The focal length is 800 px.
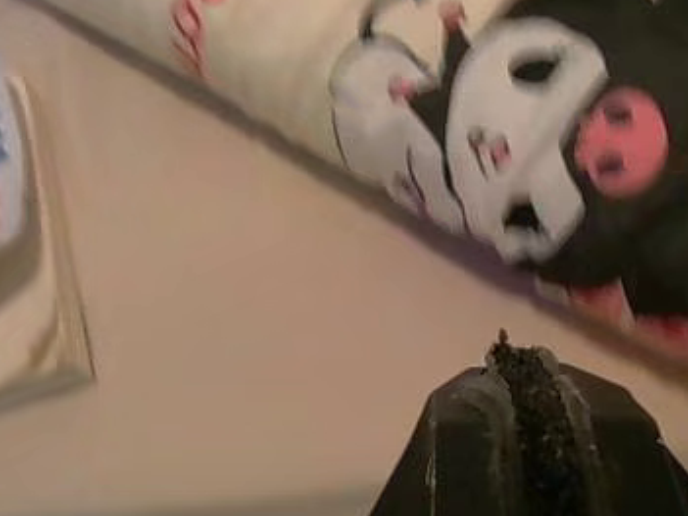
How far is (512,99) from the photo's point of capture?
33.4 cm

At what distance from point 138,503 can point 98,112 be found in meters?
0.233

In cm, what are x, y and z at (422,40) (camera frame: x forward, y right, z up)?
(36.0, 3.6, 9.7)

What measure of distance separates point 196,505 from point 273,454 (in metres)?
0.041

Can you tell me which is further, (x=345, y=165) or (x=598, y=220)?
(x=345, y=165)

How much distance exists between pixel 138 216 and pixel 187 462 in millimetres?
140

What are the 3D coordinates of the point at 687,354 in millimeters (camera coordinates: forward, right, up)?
(327, 148, -41)

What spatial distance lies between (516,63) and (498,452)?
0.288 metres

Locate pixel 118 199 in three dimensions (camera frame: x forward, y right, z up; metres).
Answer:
(0.444, -0.119, 0.031)

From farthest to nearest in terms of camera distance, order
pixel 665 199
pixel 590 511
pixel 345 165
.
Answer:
pixel 345 165 → pixel 665 199 → pixel 590 511

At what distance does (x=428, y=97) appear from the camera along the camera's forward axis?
0.353m

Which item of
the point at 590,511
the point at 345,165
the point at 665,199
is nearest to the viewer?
the point at 590,511

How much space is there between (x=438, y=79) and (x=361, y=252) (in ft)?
0.330

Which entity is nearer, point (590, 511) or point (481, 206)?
point (590, 511)

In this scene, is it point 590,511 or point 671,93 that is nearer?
point 590,511

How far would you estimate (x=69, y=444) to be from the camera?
370mm

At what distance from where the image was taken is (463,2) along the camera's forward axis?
35.9 centimetres

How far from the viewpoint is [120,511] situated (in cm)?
36.0

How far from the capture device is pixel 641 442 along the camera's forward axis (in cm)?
7.4

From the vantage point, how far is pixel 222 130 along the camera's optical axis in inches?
18.36

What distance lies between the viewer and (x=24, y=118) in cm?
45.4

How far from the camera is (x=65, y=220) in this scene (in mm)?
435

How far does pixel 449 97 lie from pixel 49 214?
0.210 metres
